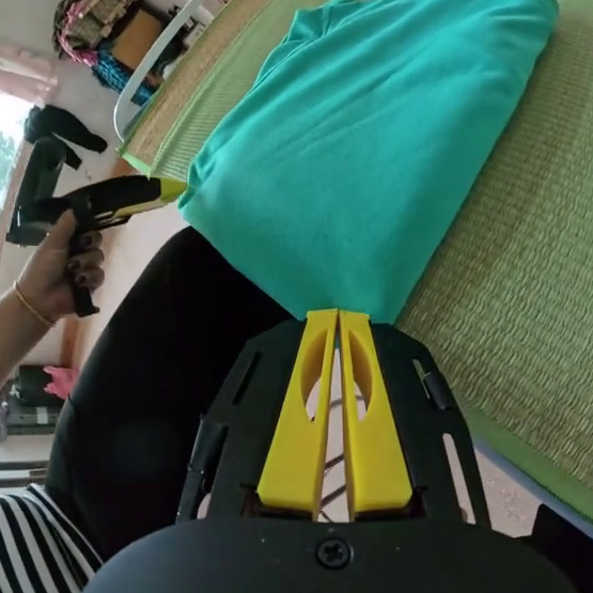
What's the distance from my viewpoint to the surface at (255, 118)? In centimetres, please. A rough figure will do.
around 32cm
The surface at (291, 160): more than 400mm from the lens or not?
nope
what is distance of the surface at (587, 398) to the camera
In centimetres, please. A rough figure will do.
around 12cm
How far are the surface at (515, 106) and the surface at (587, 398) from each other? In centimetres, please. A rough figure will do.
around 23cm
